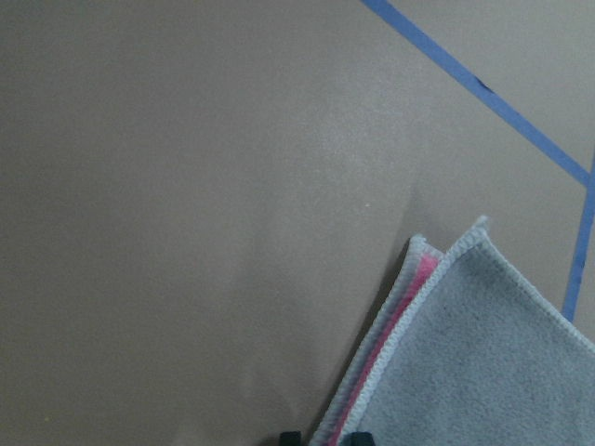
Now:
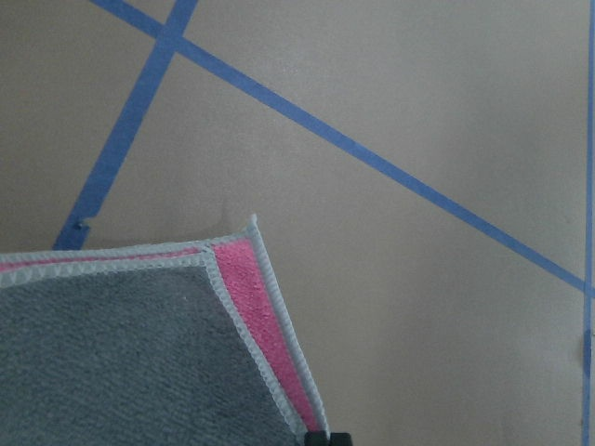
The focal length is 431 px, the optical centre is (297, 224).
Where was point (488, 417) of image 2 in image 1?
out of view
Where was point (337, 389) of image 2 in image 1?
out of view
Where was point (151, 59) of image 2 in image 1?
[585, 207]
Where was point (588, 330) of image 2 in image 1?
out of view
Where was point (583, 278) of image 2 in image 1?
out of view
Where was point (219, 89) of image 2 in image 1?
out of view
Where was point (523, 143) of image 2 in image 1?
out of view
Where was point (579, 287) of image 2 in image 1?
out of view
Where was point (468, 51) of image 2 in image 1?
out of view
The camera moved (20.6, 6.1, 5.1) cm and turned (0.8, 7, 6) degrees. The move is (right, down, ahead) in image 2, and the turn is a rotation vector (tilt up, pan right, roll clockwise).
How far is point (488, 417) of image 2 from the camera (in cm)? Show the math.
In image 1: out of view, so can't triangulate
Depth ≈ 29.0 cm
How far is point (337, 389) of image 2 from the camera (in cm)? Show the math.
In image 1: out of view, so can't triangulate
Depth ≈ 23.5 cm
